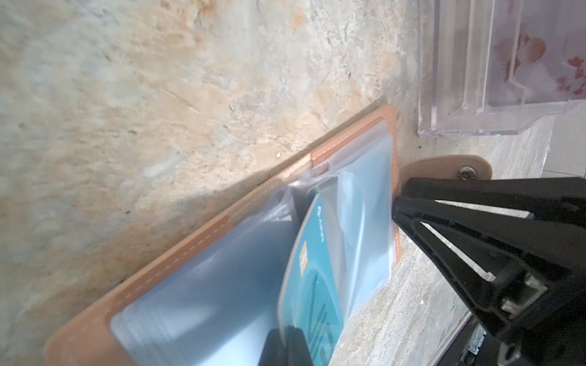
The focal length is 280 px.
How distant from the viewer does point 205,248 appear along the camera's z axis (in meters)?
0.10

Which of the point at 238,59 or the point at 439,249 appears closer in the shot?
the point at 238,59

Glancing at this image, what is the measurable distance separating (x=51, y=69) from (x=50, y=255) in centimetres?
4.2

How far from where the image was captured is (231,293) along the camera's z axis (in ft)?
0.35

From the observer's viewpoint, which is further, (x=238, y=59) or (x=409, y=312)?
(x=409, y=312)

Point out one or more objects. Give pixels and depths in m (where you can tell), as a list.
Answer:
- teal VIP credit card [311, 276]: 0.112 m
- clear plastic stand [501, 49]

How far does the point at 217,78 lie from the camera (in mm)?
84

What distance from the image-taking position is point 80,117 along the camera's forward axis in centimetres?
6.5

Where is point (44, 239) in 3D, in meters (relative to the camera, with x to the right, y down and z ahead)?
(-0.061, 0.013, 0.066)

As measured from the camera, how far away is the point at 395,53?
13.8cm

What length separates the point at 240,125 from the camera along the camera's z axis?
0.09 m

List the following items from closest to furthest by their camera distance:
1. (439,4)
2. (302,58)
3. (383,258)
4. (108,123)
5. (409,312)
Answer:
(108,123) < (302,58) < (439,4) < (383,258) < (409,312)

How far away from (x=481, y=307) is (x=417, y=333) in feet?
0.44

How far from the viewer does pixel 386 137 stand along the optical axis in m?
0.15

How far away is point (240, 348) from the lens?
114 mm

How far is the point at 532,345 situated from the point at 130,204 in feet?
0.59

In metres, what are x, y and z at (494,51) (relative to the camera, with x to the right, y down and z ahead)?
(0.117, -0.072, 0.164)

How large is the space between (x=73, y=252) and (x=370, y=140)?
0.12 meters
